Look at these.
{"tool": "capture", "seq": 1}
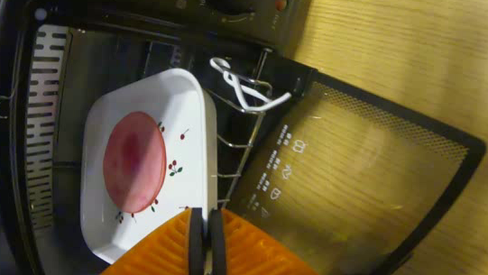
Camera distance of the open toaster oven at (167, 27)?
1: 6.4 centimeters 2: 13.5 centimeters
2: 13.5 centimeters
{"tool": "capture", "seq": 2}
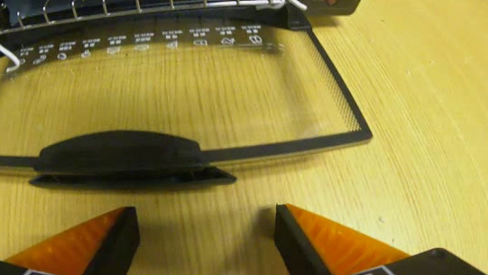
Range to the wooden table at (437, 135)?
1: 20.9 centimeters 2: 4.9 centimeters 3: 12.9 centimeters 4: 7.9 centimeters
1: 20.9 centimeters
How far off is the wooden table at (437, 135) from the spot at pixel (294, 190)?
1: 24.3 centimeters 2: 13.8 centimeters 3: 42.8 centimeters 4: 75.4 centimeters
2: 13.8 centimeters
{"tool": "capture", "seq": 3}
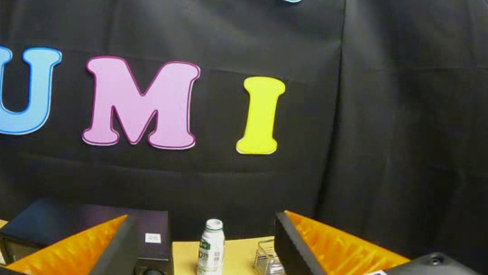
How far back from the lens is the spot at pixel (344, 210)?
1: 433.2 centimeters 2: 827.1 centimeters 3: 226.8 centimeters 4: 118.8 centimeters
4: 118.8 centimeters
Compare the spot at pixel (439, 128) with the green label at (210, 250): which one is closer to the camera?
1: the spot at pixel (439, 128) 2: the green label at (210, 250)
2: the green label at (210, 250)
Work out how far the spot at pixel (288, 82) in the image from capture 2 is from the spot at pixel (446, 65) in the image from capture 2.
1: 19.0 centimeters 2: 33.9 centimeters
1: 19.0 centimeters
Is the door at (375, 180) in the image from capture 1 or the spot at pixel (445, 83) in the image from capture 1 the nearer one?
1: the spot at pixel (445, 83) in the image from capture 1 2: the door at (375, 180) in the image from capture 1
1: the spot at pixel (445, 83) in the image from capture 1
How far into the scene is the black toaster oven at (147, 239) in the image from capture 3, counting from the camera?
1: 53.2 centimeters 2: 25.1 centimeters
1: 53.2 centimeters
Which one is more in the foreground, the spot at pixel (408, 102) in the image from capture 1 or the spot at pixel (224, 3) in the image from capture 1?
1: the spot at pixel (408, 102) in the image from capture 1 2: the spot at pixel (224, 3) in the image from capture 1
2: the spot at pixel (224, 3) in the image from capture 1
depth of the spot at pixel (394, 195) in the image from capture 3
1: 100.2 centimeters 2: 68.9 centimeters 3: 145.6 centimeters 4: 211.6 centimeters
1: 100.2 centimeters
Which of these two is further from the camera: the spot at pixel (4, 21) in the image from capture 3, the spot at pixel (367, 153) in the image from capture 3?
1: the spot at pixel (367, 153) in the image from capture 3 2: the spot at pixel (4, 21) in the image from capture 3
1: the spot at pixel (367, 153) in the image from capture 3
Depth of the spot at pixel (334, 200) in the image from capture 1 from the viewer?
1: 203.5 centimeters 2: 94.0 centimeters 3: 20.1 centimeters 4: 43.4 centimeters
3: 20.1 centimeters
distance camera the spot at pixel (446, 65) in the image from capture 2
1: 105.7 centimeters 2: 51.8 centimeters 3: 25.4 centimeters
3: 25.4 centimeters
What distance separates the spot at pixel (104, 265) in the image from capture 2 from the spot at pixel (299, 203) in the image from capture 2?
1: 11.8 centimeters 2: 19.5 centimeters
1: 11.8 centimeters
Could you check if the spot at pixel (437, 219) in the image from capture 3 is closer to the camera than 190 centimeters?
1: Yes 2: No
1: Yes
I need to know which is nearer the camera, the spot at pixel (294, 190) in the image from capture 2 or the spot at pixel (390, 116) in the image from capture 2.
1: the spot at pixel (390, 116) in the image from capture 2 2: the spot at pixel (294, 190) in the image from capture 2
2: the spot at pixel (294, 190) in the image from capture 2
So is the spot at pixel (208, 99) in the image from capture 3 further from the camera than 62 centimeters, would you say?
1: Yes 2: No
1: Yes
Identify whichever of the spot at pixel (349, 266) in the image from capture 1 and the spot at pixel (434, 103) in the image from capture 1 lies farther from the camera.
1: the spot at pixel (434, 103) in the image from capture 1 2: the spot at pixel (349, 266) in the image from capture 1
2: the spot at pixel (349, 266) in the image from capture 1
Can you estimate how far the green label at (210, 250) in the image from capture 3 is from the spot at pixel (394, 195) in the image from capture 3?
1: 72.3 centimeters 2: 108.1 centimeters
1: 72.3 centimeters
